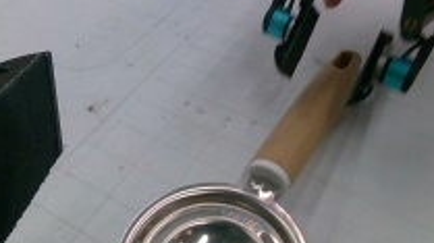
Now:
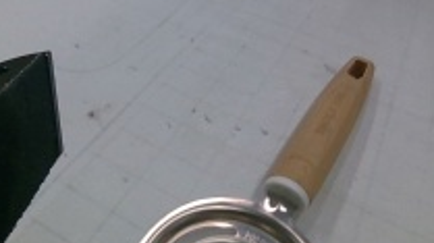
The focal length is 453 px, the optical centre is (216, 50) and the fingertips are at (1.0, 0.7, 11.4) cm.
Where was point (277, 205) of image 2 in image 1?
[260, 187]
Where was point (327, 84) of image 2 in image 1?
[314, 75]
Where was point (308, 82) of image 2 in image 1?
[298, 74]
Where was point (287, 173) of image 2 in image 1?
[270, 156]
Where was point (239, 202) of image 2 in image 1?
[226, 185]
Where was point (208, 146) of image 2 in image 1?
[200, 135]
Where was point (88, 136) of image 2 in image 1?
[87, 128]
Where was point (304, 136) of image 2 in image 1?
[287, 122]
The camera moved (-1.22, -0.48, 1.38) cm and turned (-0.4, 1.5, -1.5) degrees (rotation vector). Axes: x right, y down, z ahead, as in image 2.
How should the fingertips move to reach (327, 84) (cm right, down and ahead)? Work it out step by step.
Same point in image 1: (314, 75)
Lens distortion: small
Corrected for the turn = (314, 75) rotated by (0.4, -1.5, 1.5) degrees = (301, 74)
Shift in x = 301 - 327 = -26 px
Pixels from centre = 301 - 216 = 85 px
Depth = (focal length · move right - pixels from centre · move ahead) / shift = (453 · (-1.22) - 85 · 1.38) / (-26) = (-552.66 - 117.3) / (-26) = -669.96 / (-26) = 25.8 cm
Right of the camera = (x - centre x) · depth / focal length = (327 - 216) · 25.8 / 453 = 6.3 cm
Down from the camera = (y - centre y) · depth / focal length = (84 - 50) · 25.8 / 453 = 1.9 cm
Offset = (right, down, depth) - fingertips = (6.3, 1.9, 25.8) - (1.0, 0.7, 11.4) = (5.3, 1.2, 14.4) cm
Between the fingers? no
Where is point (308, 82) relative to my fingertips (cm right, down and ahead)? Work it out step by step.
Same point in image 1: (298, 74)
Lens distortion: small
Corrected for the turn = (298, 74) rotated by (0.4, -1.5, 1.5) degrees = (285, 73)
Shift in x = 285 - 308 = -23 px
Pixels from centre = 285 - 216 = 69 px
Depth = (focal length · move right - pixels from centre · move ahead) / shift = (453 · (-1.22) - 69 · 1.38) / (-23) = (-552.66 - 95.22) / (-23) = -647.88 / (-23) = 28.2 cm
Right of the camera = (x - centre x) · depth / focal length = (308 - 216) · 28.2 / 453 = 5.7 cm
Down from the camera = (y - centre y) · depth / focal length = (82 - 50) · 28.2 / 453 = 2.0 cm
Offset = (right, down, depth) - fingertips = (5.7, 2.0, 28.2) - (1.0, 0.7, 11.4) = (4.7, 1.3, 16.8) cm
Between the fingers? no
